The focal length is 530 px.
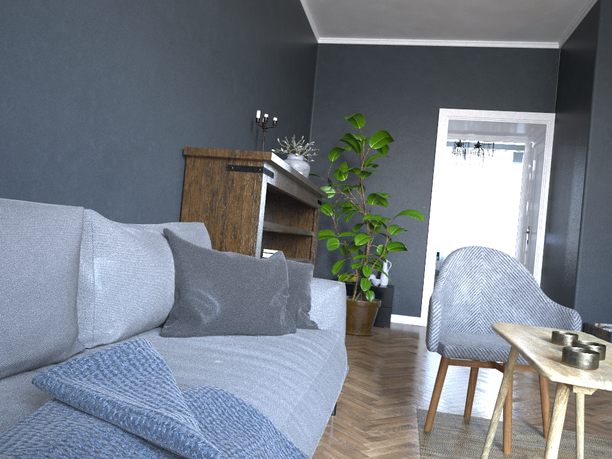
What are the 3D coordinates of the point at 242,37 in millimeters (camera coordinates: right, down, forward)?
(-404, -1281, 3394)

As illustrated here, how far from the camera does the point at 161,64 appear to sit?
236 cm

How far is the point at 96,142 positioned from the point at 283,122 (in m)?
2.84

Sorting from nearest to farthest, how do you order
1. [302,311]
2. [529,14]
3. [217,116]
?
[302,311] < [217,116] < [529,14]

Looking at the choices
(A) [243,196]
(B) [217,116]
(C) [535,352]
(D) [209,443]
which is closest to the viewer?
(D) [209,443]

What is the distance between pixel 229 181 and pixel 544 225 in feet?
12.7

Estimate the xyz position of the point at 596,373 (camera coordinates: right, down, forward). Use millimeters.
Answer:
(586, 274, 1071)

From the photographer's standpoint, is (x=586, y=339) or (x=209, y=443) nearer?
(x=209, y=443)

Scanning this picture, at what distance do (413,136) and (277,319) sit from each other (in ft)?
13.8

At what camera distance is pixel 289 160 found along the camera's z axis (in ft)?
13.0

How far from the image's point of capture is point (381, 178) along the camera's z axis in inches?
223

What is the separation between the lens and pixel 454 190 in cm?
991

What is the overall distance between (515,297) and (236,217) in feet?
4.50

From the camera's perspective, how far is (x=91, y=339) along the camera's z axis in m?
1.44

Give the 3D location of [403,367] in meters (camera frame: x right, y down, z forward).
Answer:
(0.64, 0.84, 3.46)

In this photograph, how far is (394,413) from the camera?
2.45m

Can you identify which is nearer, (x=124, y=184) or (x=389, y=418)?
(x=124, y=184)

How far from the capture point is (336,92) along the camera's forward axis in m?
5.78

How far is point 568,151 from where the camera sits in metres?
4.78

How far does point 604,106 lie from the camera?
423cm

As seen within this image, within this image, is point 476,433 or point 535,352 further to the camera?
point 476,433

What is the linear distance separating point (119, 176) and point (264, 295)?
0.80 meters

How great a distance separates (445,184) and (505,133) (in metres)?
3.81
